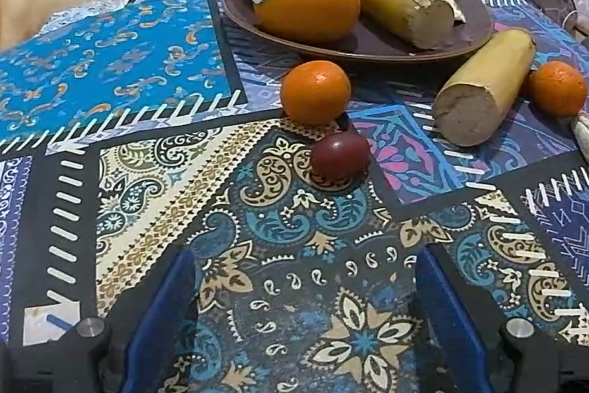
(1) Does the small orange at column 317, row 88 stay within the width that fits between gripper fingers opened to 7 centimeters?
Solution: yes
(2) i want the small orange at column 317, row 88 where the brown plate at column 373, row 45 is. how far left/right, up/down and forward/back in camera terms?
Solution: 3.7 centimeters right, 3.8 centimeters up, 6.2 centimeters forward
